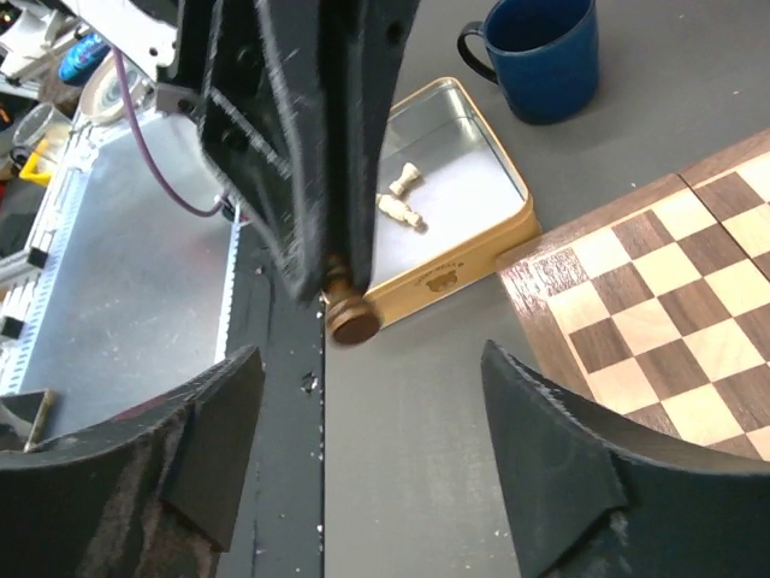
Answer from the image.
- Which direction, left or right from the camera's perspective, does the blue mug travel if someone pushes it directly away from the pale cream chessmen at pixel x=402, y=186?
- right
- If a laser pointer held at the pale cream chessmen put its dot on the blue mug, in which direction across the image was it shining, right or left?
- right
- Bucketing x into two bins where bin 0 is the left half, which does the part of the board at pixel x=640, y=301 fall in, column 0 or column 1?
- column 1
- Compared with the right side of the image, does the left side show less or more of the board at pixel x=640, y=301?
- less
